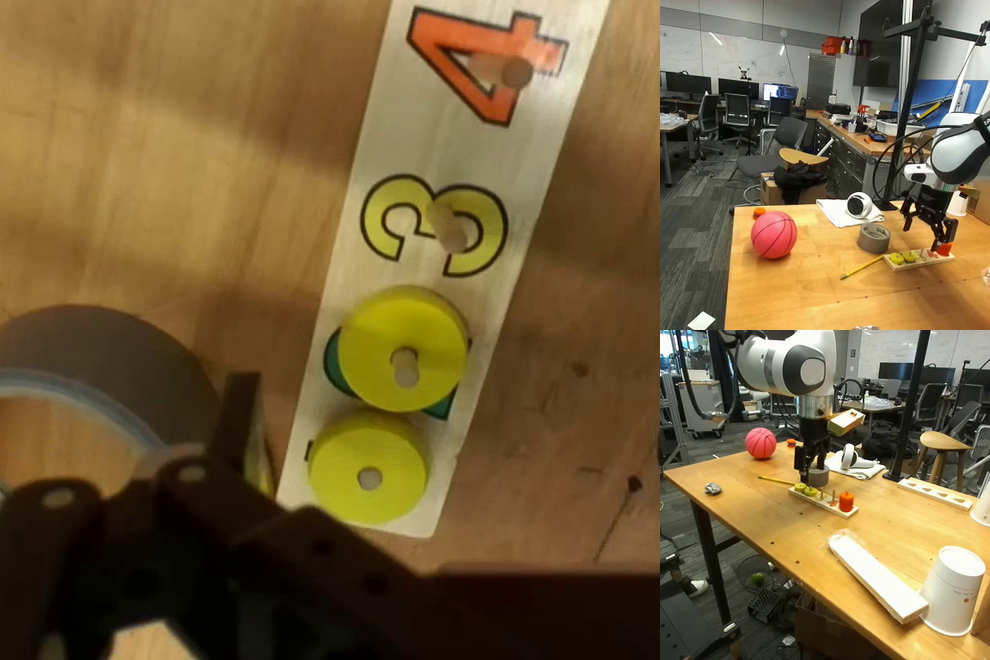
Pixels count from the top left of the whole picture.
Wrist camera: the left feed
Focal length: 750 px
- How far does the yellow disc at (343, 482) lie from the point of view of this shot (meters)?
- Somewhere near 0.231 meters.
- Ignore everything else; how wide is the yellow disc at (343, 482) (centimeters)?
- Something like 3.7 centimeters.
